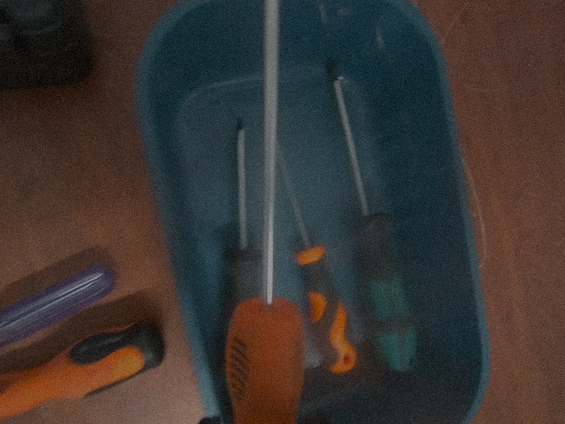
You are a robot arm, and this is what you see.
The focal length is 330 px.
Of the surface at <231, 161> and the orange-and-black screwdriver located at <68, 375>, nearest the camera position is the orange-and-black screwdriver located at <68, 375>.
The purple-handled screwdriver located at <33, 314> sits one hundred seventy-two millimetres from the camera.
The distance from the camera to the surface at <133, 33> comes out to two hundred four millimetres.
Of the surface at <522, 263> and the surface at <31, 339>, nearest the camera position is the surface at <31, 339>.
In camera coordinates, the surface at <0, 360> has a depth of one hundred seventy-eight millimetres.
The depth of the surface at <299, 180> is two hundred twenty-seven millimetres.
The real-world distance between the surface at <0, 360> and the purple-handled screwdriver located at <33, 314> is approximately forty millimetres.
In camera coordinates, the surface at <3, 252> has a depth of one hundred eighty-one millimetres.
